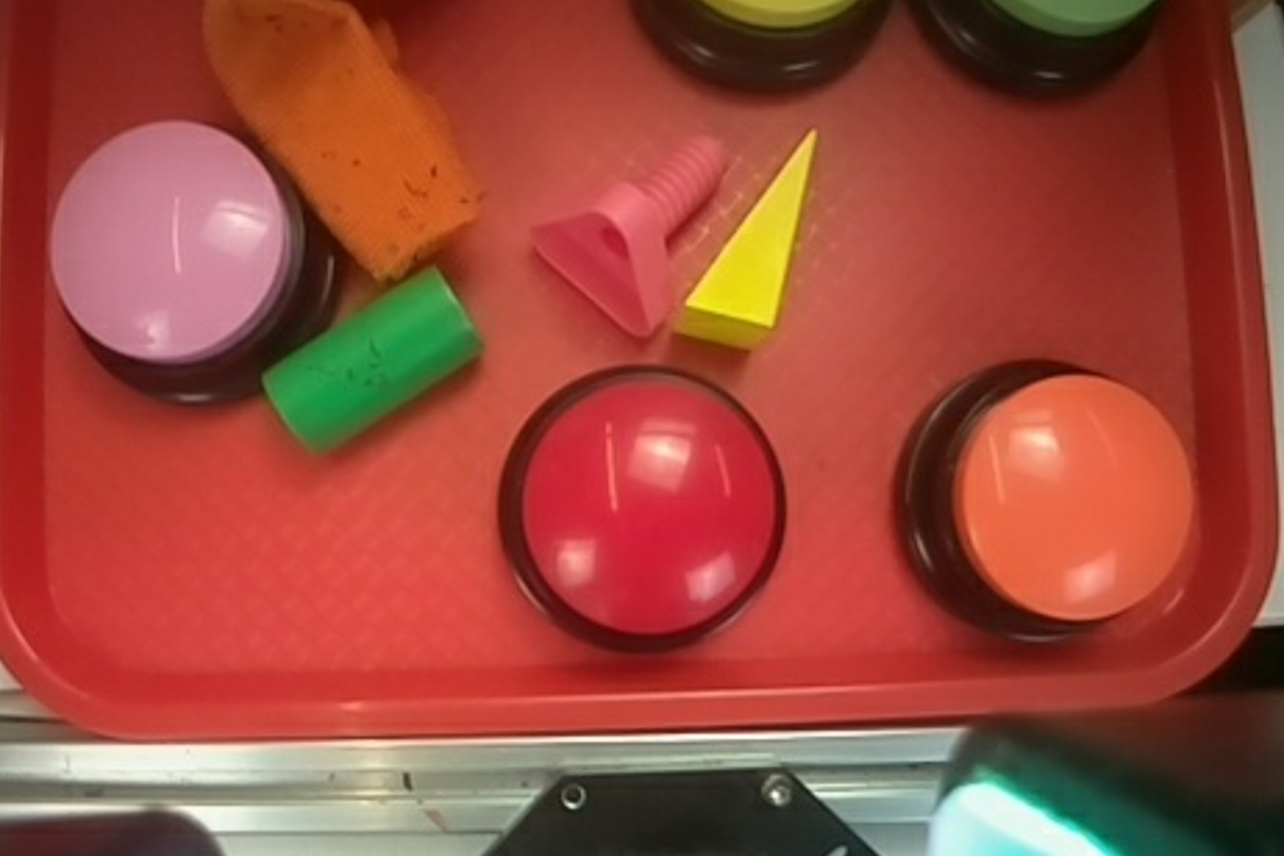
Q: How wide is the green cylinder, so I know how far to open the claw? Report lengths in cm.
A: 3.0 centimeters
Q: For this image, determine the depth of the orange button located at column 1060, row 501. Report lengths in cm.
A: 25.9 centimeters
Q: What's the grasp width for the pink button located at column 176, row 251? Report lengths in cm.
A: 7.1 centimeters
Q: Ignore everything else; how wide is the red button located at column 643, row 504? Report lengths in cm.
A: 8.5 centimeters
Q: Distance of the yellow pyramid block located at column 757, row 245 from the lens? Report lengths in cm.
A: 26.0 centimeters
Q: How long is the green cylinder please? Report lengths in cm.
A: 6.2 centimeters
